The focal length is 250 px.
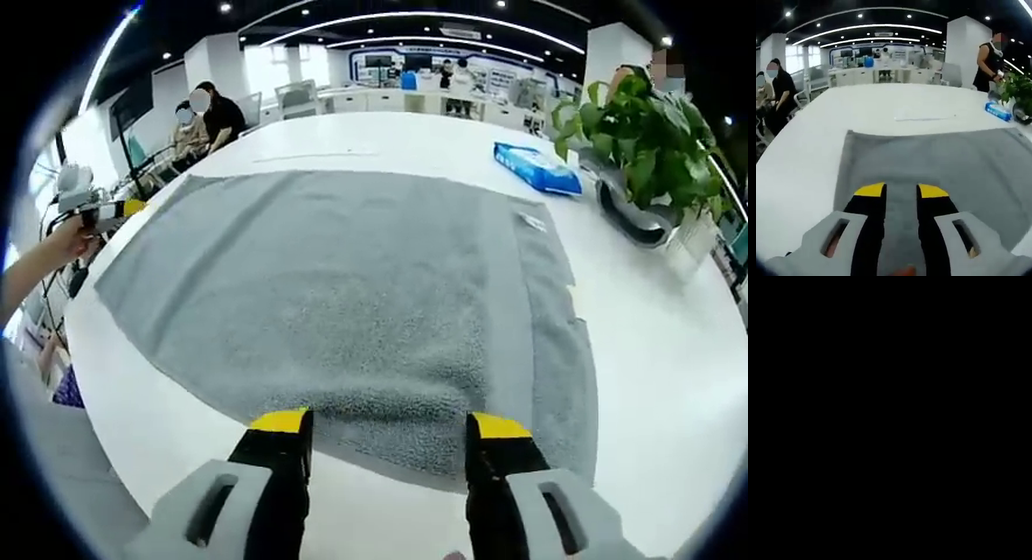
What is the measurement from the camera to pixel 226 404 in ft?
0.42

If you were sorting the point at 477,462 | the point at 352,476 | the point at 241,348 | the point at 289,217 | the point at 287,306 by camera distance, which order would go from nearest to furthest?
the point at 477,462 → the point at 352,476 → the point at 241,348 → the point at 287,306 → the point at 289,217

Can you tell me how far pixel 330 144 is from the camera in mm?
459

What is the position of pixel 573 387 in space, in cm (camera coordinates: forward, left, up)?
(12.6, -13.1, -6.3)

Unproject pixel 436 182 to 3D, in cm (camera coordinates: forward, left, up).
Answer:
(31.0, -7.3, 16.0)

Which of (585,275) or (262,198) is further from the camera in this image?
(262,198)

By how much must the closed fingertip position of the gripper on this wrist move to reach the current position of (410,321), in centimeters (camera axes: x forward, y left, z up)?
(4.0, -0.7, 3.9)

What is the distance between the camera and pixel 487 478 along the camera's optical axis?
57mm

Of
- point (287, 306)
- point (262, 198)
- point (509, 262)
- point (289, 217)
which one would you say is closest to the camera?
point (287, 306)

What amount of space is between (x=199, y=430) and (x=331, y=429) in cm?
9.6

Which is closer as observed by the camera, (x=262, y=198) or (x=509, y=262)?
(x=509, y=262)

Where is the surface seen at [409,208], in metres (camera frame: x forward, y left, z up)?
(0.260, -0.028, 0.098)

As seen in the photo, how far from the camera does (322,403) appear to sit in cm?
13.2

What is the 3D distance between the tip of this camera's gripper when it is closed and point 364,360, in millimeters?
36

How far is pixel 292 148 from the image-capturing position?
48.0 cm

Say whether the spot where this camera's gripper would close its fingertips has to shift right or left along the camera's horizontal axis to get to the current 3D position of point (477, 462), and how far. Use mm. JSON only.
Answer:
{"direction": "right", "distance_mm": 22}

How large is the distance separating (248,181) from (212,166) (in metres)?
0.34

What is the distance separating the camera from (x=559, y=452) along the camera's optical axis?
100 millimetres

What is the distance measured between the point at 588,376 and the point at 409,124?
73.2 centimetres

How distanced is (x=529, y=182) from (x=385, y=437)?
1.350 ft

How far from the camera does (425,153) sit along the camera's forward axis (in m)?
0.40

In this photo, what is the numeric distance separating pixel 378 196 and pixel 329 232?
88 millimetres

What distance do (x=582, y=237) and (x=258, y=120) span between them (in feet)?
7.15

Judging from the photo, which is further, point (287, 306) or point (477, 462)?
point (287, 306)

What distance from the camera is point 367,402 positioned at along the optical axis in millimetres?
132

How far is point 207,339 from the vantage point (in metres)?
0.16

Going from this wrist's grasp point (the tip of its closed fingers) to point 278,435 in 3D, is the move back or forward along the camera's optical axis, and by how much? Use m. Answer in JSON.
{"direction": "back", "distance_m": 0.051}
